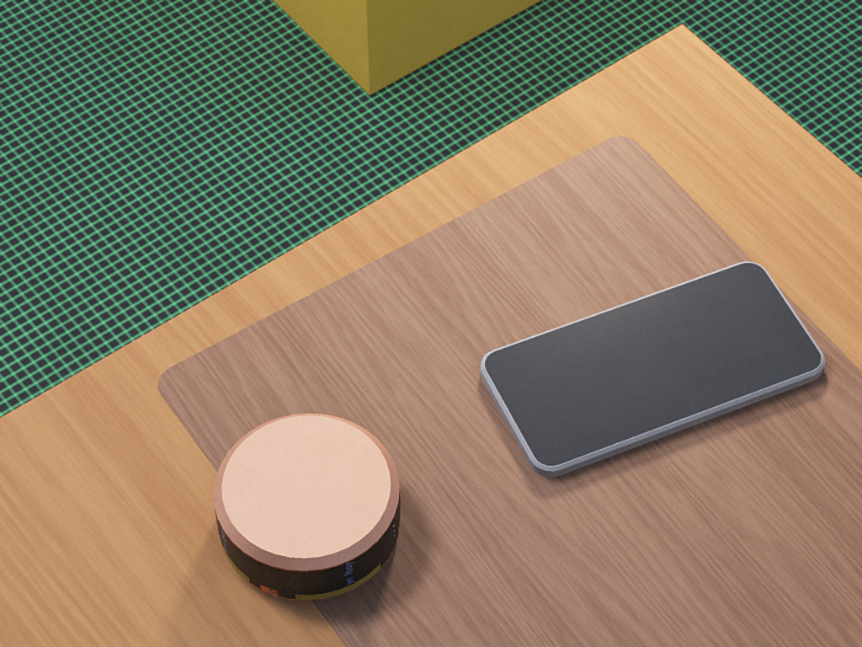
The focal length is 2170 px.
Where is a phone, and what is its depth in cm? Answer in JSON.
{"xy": [650, 368], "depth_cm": 105.9}
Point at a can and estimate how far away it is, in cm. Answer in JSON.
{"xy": [307, 506], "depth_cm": 98.0}
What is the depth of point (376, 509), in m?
0.979
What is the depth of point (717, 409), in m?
1.046
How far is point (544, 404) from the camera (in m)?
1.047
